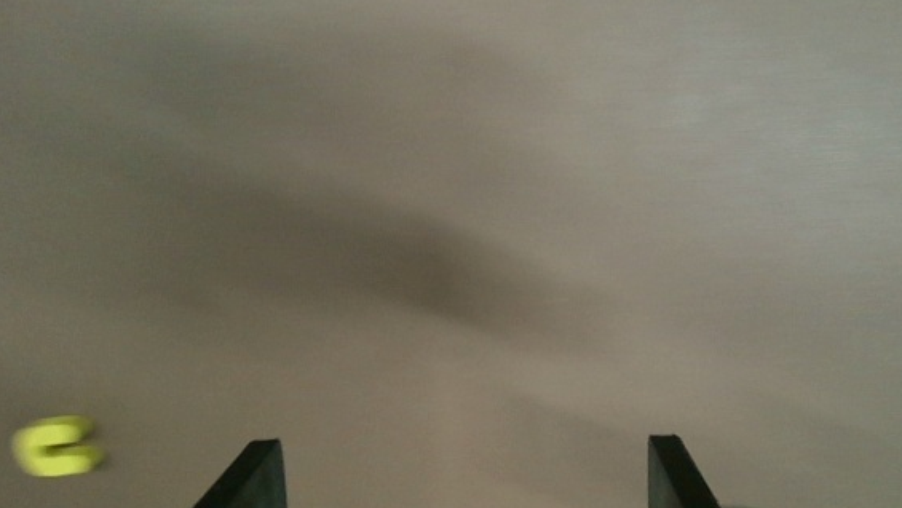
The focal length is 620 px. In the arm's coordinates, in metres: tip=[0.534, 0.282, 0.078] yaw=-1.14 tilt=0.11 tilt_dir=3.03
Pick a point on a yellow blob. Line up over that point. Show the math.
Yellow blob: pixel (48, 449)
Going straight down, the gripper lands at: (490, 329)
Offset right in the picture: about -0.182 m
Offset up in the picture: about -0.051 m
Picture right, in the arm's axes = (cos(yaw), sin(yaw)) = (cos(-1.14), sin(-1.14)) = (0.418, -0.909)
Picture up, in the arm's axes = (-sin(yaw), cos(yaw)) = (0.909, 0.418)
Move = offset right * picture right + offset up * picture up = -0.182 * (0.418, -0.909) + (-0.051) * (0.909, 0.418) = (-0.122, 0.144) m
Goal = tip + move = (0.534, 0.282) + (-0.122, 0.144) = (0.412, 0.426) m
Length of the move = sqrt((-0.122)^2 + 0.144^2) = 0.189 m
Lined up already (within 0.02 m)? 0.189 >= 0.02, so no
